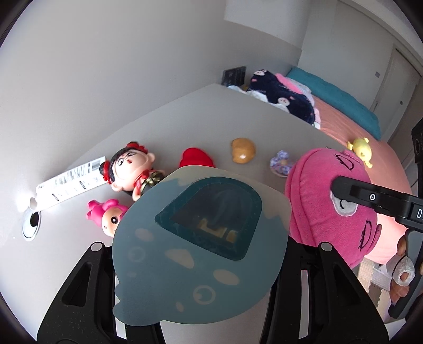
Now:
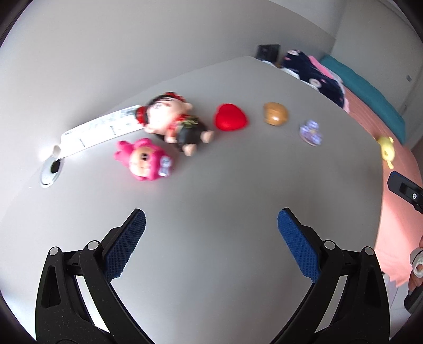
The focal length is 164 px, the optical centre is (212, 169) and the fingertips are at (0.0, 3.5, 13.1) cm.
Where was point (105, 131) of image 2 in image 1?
[75, 186]
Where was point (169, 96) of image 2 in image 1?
[132, 148]
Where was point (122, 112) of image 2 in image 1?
[89, 166]
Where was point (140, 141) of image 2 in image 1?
[108, 202]
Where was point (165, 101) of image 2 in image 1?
[128, 156]
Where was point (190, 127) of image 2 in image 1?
[153, 185]
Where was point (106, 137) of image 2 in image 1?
[77, 191]
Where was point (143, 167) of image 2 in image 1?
[113, 229]
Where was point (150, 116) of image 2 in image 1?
[115, 174]
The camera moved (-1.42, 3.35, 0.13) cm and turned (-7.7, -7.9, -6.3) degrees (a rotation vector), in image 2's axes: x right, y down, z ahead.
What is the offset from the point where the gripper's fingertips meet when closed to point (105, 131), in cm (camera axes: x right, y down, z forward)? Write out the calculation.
Match in image 1: (75, 186)
Lens distortion: too large to triangulate
Depth ≈ 19.3 cm
Right of the camera ≈ -15.3 cm
Down from the camera ≈ -5.4 cm
Offset = (right, down, depth) - fingertips = (-15.3, -5.4, 19.3) - (0.0, 3.5, 13.1) = (-15.3, -8.9, 6.2) cm
Would closing now pinch that exact spot? no
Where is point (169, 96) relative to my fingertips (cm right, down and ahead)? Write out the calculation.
Match in image 1: (132, 148)
Lens distortion: too large to triangulate
Depth ≈ 18.9 cm
Right of the camera ≈ -5.5 cm
Down from the camera ≈ -9.3 cm
Offset = (right, down, depth) - fingertips = (-5.5, -9.3, 18.9) - (0.0, 3.5, 13.1) = (-5.5, -12.8, 5.8) cm
Would closing now pinch that exact spot? no
